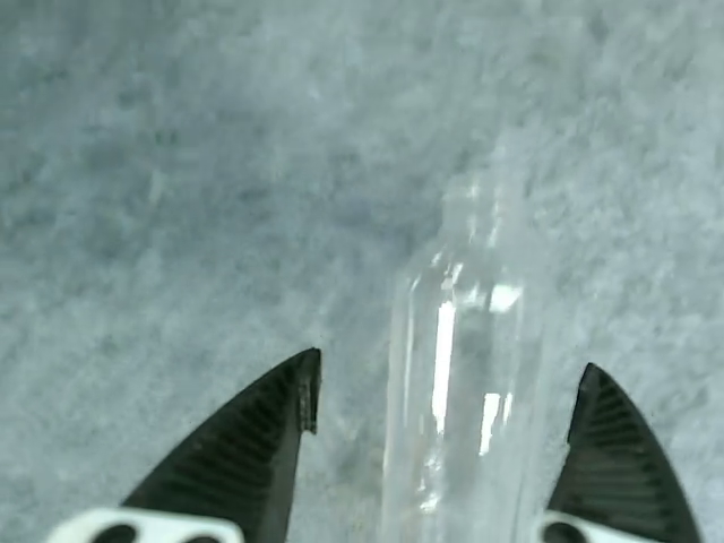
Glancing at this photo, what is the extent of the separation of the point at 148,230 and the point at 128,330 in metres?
0.03

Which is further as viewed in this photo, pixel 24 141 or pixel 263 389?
pixel 24 141

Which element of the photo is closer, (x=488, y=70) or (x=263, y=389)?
(x=263, y=389)

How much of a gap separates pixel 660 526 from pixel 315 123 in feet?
0.38

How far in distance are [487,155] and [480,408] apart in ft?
0.26

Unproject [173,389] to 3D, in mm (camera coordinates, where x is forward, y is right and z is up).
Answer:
(156, -61, -36)

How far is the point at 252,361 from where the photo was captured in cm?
15.5

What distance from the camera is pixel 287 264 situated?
0.15 m

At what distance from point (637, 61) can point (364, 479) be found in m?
0.15

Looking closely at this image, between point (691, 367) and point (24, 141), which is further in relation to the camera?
point (691, 367)

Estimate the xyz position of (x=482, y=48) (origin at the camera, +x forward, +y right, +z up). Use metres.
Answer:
(0.137, 0.029, 0.060)

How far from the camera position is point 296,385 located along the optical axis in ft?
0.37

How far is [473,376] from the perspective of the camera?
0.16m

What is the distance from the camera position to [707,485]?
0.572ft

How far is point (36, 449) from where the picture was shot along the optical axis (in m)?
0.16

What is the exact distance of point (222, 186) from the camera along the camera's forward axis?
0.14 meters

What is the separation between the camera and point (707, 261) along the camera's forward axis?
0.506 ft

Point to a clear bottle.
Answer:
[459, 375]
